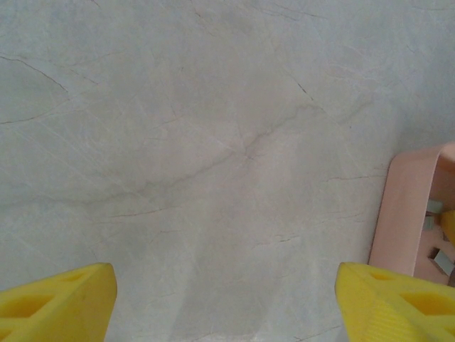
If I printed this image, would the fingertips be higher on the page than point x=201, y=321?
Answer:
yes
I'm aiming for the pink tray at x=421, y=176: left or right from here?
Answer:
right
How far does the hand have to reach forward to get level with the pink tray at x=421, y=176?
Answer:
0.113 m
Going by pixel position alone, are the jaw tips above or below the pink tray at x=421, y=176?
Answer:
below
